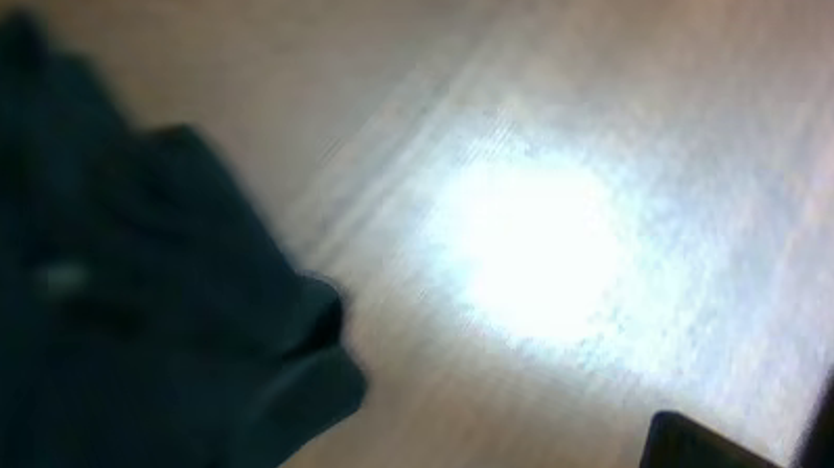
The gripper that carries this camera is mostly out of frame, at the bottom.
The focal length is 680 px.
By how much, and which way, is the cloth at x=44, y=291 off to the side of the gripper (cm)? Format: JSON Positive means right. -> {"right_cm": -9.2}
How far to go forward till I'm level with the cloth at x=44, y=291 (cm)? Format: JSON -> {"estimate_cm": 12.4}
